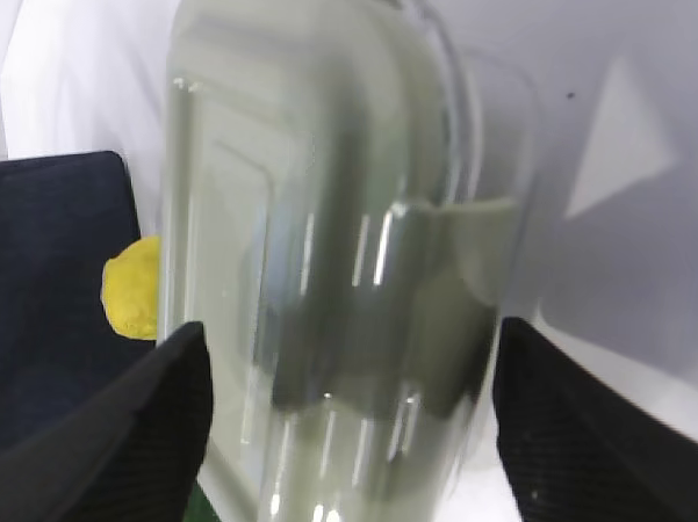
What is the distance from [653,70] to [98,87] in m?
0.373

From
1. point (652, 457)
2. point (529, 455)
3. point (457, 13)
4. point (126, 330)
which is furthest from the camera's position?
point (126, 330)

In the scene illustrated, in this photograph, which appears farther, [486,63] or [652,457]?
[486,63]

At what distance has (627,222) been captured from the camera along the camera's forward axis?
11.0 cm

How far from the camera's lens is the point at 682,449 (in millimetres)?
74

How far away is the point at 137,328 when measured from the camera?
27.6cm

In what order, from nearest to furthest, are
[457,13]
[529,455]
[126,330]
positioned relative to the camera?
[529,455], [457,13], [126,330]

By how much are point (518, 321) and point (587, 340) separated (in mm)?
18

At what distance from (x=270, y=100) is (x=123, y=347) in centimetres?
29.2

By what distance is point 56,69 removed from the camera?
0.480 m

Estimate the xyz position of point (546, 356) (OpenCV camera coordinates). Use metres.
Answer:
(0.034, 0.017, 0.099)

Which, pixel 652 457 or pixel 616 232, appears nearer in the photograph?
pixel 652 457

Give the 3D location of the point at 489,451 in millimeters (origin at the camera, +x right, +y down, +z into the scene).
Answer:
(36, 49, 149)

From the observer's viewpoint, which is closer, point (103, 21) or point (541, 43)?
point (541, 43)

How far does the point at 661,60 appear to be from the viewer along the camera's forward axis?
0.329 feet

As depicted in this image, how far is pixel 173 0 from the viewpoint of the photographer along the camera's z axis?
0.871 ft

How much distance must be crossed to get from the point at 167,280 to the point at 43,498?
8.7 cm

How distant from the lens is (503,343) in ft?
0.359

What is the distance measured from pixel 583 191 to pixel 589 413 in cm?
5.1

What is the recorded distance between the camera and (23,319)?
12.18 inches

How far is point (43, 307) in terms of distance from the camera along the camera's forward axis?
0.317 metres

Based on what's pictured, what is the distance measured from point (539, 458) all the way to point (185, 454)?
0.061 meters

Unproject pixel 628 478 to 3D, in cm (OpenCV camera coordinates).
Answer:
(3.2, 2.5, 6.7)
